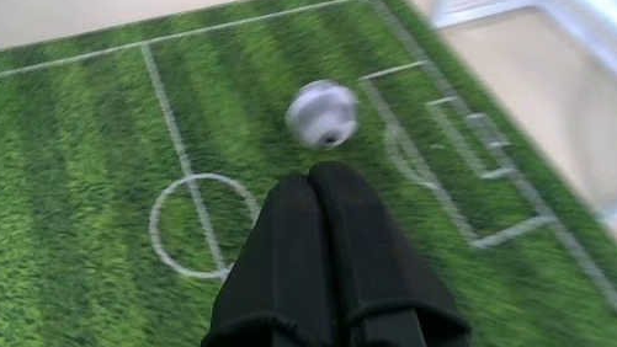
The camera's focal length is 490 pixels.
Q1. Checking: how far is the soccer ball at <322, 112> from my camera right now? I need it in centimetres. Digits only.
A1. 15.5

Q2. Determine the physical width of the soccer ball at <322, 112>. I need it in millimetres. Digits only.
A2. 23

